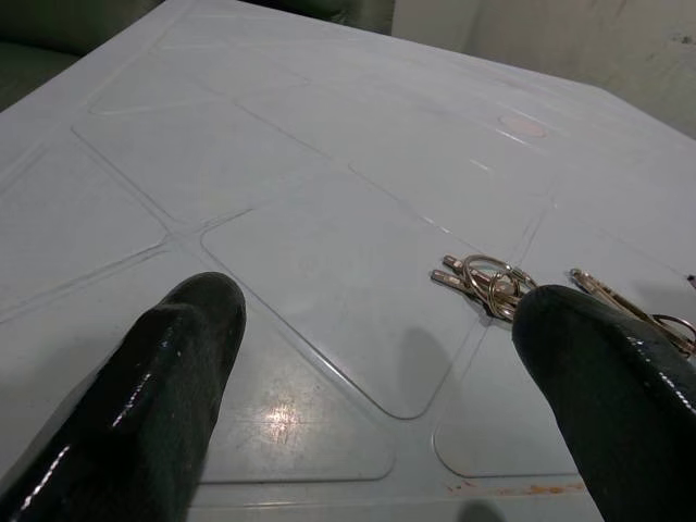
the surface at <421, 330> behind the surface at <526, 318> (depth): 2.1 inches.
line length the surface at <676, 47> to the ringed keys at <486, 285>: 38.3 inches.
distance between the surface at <526, 318> and the surface at <421, 330>: 2.2 inches.
lens-to-ringed keys at <486, 285> distance: 7.0 inches.
the surface at <378, 438> camera distance: 4.5 inches.
